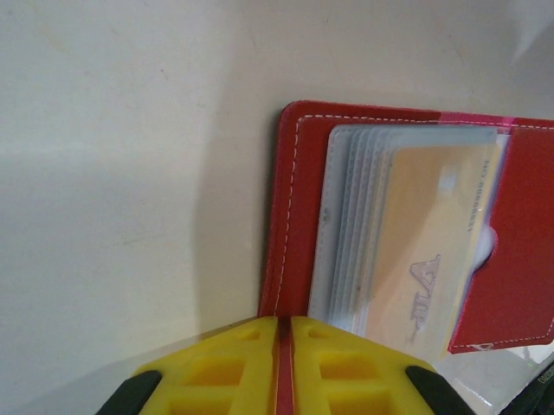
The spot at (55, 375) lies at roughly 66 mm from the camera.
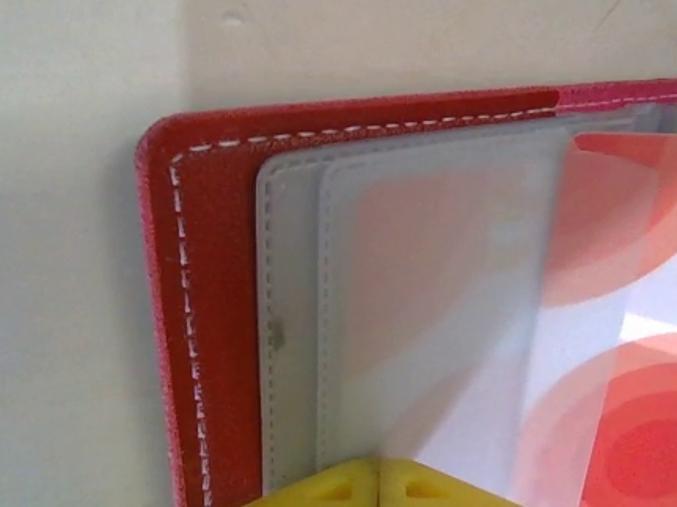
The spot at (552, 171) lies at roughly 86 mm from the camera.
